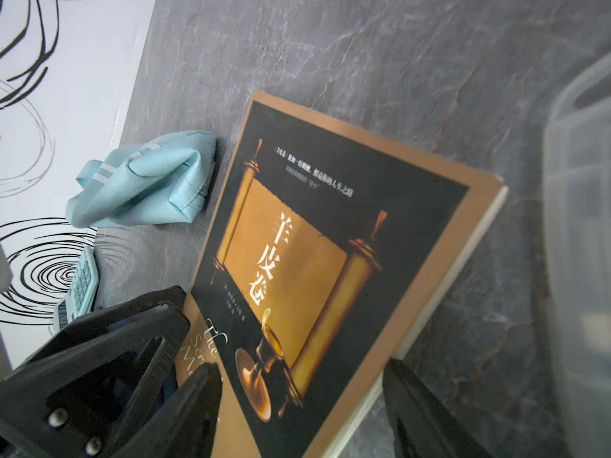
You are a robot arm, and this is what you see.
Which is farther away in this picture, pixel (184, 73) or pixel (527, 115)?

pixel (184, 73)

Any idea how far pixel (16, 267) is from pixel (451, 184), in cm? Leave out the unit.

78.2

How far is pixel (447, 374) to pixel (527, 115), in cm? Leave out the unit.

8.6

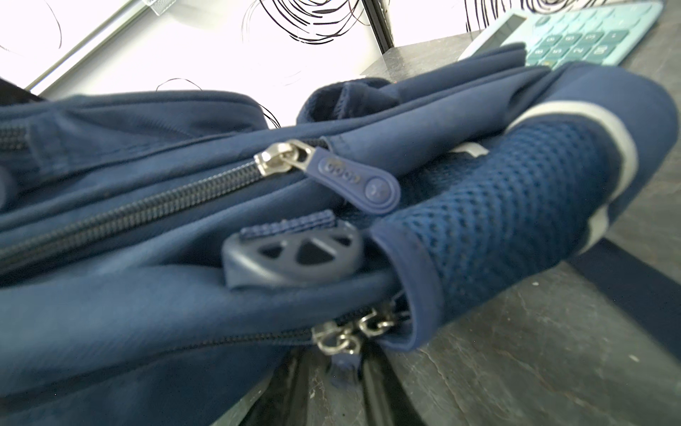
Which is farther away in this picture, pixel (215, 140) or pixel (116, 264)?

pixel (215, 140)

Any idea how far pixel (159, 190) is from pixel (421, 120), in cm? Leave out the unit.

9.8

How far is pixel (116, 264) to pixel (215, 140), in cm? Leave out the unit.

5.2

